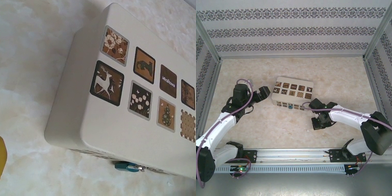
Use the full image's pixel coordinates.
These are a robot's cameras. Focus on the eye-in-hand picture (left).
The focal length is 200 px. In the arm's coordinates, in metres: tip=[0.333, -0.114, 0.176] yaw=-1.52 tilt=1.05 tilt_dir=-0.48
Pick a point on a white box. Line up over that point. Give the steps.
White box: at (97, 124)
Where the gripper would land: (2, 151)
Offset right in the picture ≈ 0.057 m
Offset up in the picture ≈ 0.025 m
Picture right, in the arm's axes = (cos(yaw), sin(yaw)) = (cos(-1.52), sin(-1.52)) = (0.051, -0.999)
Picture up, in the arm's axes = (-sin(yaw), cos(yaw)) = (0.999, 0.051)
Move = offset right × picture right + offset up × picture up = 0.057 × (0.051, -0.999) + 0.025 × (0.999, 0.051) = (0.028, -0.056) m
Goal = tip + move = (0.333, -0.114) + (0.028, -0.056) = (0.361, -0.170) m
Length of the move = √(0.028² + (-0.056)²) = 0.063 m
Already lined up (within 0.02 m)? 0.063 ≥ 0.02, so no
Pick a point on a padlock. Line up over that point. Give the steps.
Padlock: at (126, 167)
Where the gripper would land: (2, 151)
Offset right in the picture ≈ 0.147 m
Offset up in the picture ≈ -0.016 m
Picture right, in the arm's axes = (cos(yaw), sin(yaw)) = (cos(-1.52), sin(-1.52)) = (0.051, -0.999)
Picture up, in the arm's axes = (-sin(yaw), cos(yaw)) = (0.999, 0.051)
Move = offset right × picture right + offset up × picture up = 0.147 × (0.051, -0.999) + (-0.016) × (0.999, 0.051) = (-0.008, -0.148) m
Goal = tip + move = (0.333, -0.114) + (-0.008, -0.148) = (0.325, -0.262) m
Length of the move = √((-0.008)² + (-0.148)²) = 0.148 m
Already lined up (within 0.02 m)? 0.148 ≥ 0.02, so no
